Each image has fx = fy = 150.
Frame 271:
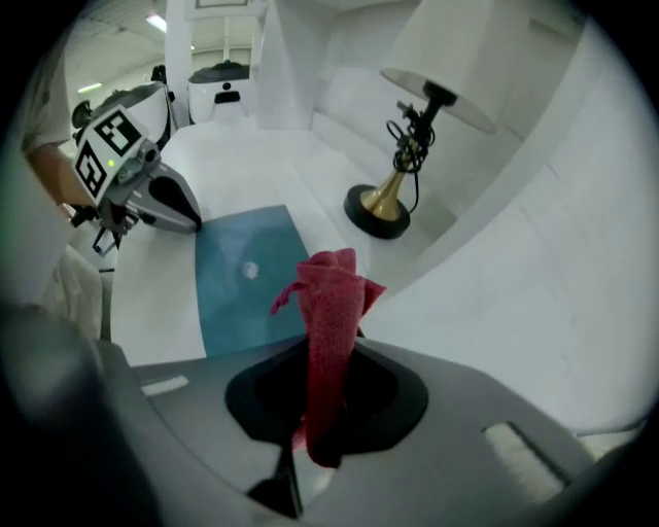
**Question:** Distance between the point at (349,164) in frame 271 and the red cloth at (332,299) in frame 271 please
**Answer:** Approximately 42.0 cm.

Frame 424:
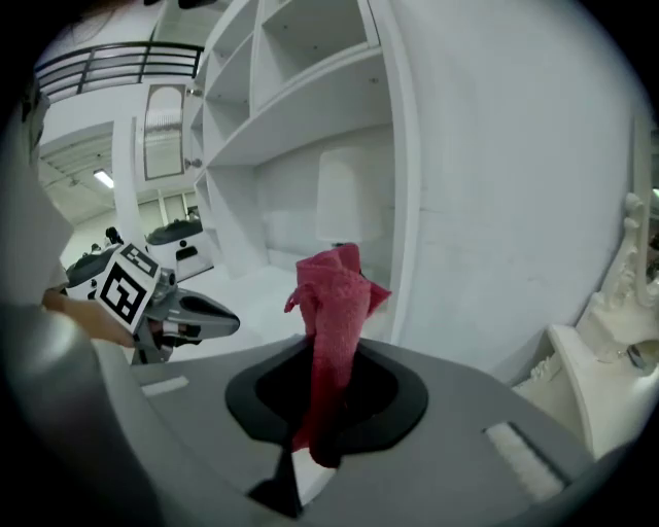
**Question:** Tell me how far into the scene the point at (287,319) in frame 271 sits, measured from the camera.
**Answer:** Approximately 16.5 cm.

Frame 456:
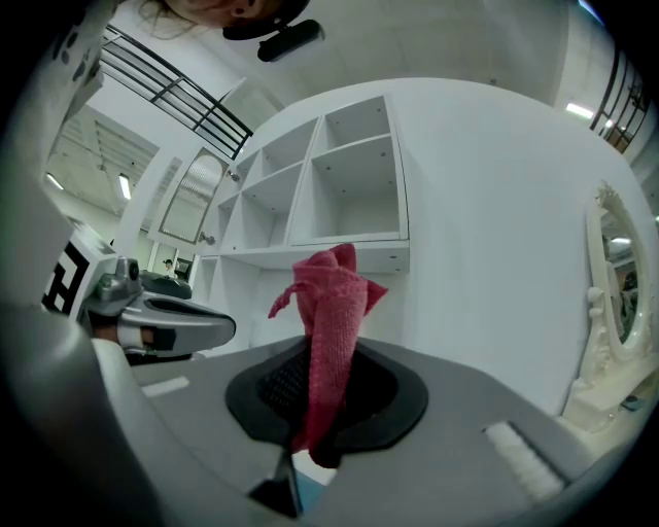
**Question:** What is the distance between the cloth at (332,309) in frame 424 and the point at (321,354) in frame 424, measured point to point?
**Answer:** Approximately 2.6 cm.

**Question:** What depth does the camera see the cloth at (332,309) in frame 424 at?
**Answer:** Approximately 8.5 cm.

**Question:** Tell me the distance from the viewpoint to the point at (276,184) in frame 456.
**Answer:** Approximately 56.7 cm.

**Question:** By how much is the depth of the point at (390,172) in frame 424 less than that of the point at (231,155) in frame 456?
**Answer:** 156.3 cm.

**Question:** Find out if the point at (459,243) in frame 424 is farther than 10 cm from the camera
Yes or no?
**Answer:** Yes.

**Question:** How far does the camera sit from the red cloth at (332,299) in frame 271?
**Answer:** Approximately 8.9 cm.

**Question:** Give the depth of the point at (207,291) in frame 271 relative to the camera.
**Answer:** Approximately 15.5 cm.

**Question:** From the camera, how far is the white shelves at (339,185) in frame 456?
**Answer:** Approximately 54.0 cm.

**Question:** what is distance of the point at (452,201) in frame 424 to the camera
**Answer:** Approximately 30.8 cm.

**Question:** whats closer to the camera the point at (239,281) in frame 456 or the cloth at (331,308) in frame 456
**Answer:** The cloth at (331,308) in frame 456.

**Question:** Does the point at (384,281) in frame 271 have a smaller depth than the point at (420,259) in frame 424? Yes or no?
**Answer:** Yes.

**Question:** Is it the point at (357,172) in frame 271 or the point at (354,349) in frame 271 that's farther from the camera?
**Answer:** The point at (357,172) in frame 271.

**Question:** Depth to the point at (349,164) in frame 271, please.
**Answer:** Approximately 39.2 cm.

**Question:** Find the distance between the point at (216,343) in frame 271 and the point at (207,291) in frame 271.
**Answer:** Approximately 6.1 cm.

